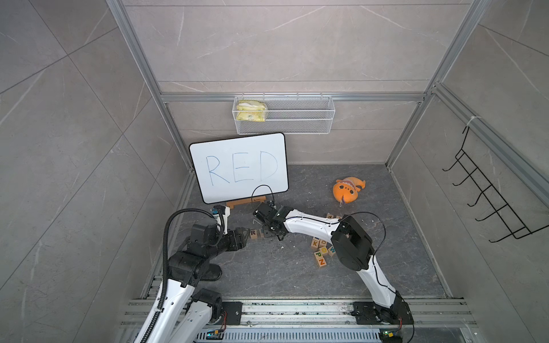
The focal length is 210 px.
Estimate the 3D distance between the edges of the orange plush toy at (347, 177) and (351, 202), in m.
0.130
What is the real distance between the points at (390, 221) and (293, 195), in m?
0.484
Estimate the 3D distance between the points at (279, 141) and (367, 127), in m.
0.489
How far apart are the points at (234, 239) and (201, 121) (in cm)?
68.1
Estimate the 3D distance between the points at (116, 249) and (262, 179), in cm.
60.8
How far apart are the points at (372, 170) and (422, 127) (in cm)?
32.5
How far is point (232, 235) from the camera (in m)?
0.636
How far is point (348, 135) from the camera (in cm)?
111.4
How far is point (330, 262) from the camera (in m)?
0.873
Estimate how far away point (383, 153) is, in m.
1.219
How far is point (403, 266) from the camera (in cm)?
86.6
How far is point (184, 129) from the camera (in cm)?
109.2
